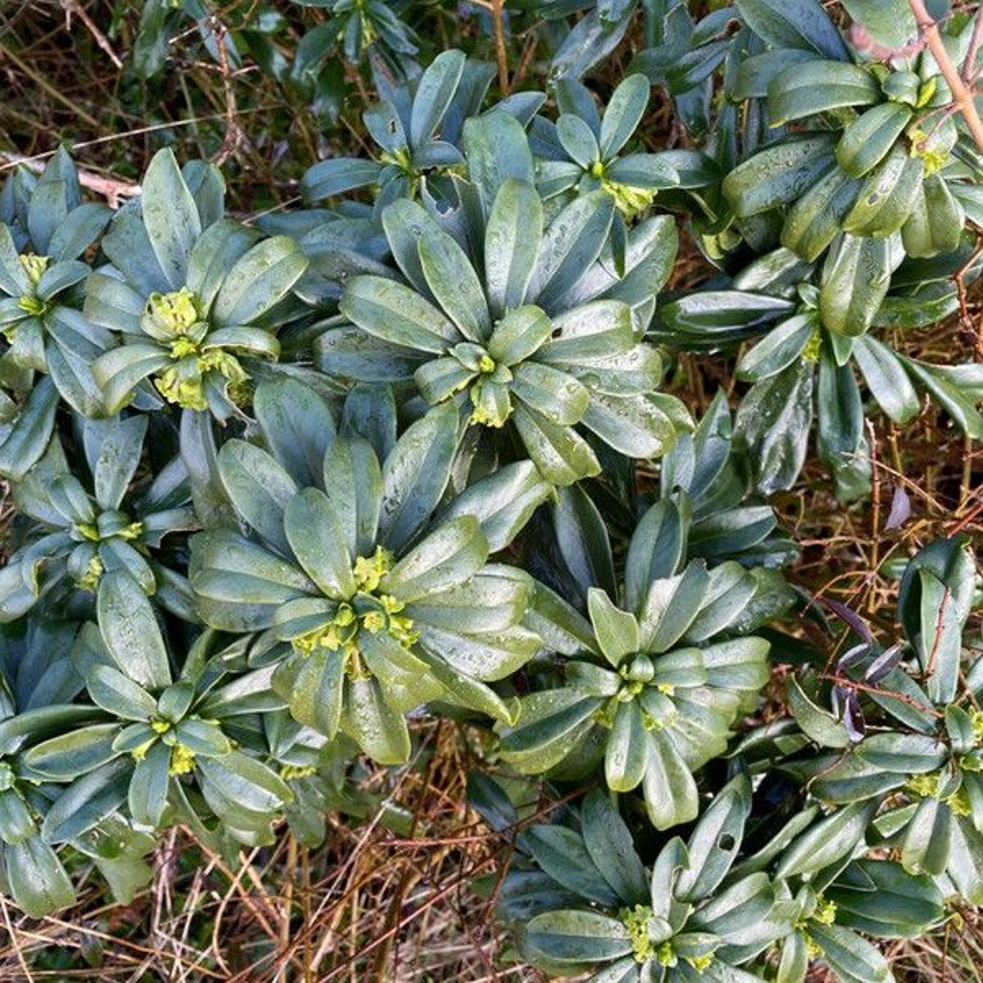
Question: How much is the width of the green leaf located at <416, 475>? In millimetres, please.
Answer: 28 mm

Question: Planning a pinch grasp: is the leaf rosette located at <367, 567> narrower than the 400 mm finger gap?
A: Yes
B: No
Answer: A

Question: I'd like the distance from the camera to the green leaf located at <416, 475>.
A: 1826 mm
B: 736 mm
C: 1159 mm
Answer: B

